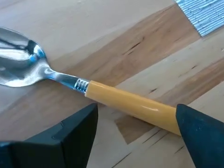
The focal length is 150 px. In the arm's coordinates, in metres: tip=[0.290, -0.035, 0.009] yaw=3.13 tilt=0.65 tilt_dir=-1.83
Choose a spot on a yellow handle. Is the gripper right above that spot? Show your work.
Yellow handle: pixel (130, 105)
Going straight down, the gripper lands at: (139, 111)
Error right in the picture ≈ -0.007 m
Error up in the picture ≈ 0.004 m
Picture right, in the arm's axes = (cos(yaw), sin(yaw)) = (cos(3.13), sin(3.13)) = (-1.000, 0.012)
Picture up, in the arm's axes = (-sin(yaw), cos(yaw)) = (-0.012, -1.000)
Move = error right × picture right + error up × picture up = -0.007 × (-1.000, 0.012) + 0.004 × (-0.012, -1.000) = (0.007, -0.004) m
New position = tip + move = (0.290, -0.035) + (0.007, -0.004) = (0.297, -0.039) m
Distance to move = √(0.007² + (-0.004)²) = 0.008 m
Lined up (within 0.02 m)? 0.008 < 0.02, so yes
